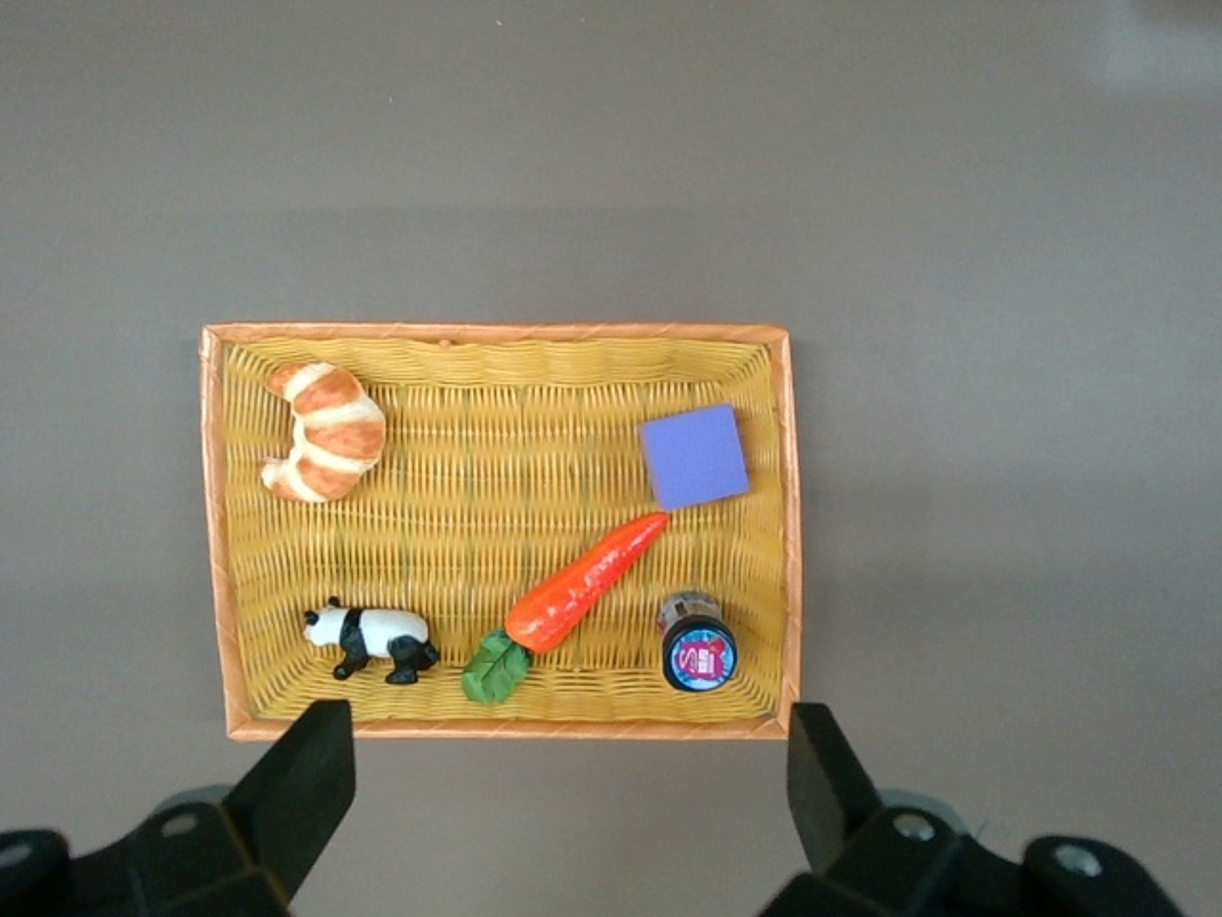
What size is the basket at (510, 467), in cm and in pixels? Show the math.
Actual size ≈ 39.5 cm
Opposite edges: (210, 531), (799, 531)
Apparent size = 799 - 210 = 589 px
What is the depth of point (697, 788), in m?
0.574
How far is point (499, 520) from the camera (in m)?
0.556
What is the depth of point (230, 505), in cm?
50.5
